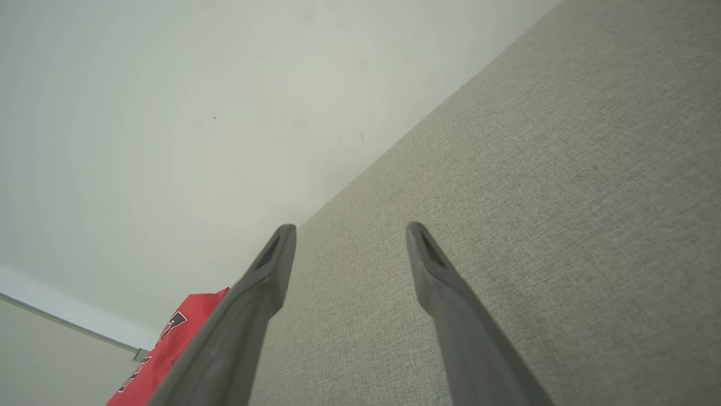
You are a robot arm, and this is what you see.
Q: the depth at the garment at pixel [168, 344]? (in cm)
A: I'd say 48.8cm.
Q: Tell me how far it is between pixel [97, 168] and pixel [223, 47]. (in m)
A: Somewhere around 0.469m.
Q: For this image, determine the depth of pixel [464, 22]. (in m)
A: Approximately 0.458m.
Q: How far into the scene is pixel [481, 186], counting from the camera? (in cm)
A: It's roughly 22.1cm from the lens.
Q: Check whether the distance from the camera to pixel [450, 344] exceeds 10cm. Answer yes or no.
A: No.
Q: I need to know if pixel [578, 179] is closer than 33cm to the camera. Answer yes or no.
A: Yes.
